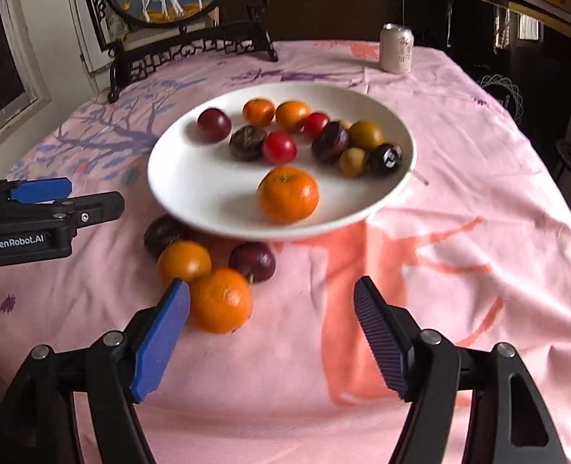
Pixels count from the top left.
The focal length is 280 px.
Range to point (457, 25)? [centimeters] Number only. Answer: 201.8
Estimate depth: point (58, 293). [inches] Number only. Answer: 7.4
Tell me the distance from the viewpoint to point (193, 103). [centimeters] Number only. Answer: 39.0
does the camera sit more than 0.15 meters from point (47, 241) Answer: No
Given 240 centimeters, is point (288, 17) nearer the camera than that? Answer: Yes
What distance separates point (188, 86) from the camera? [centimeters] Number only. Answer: 44.5
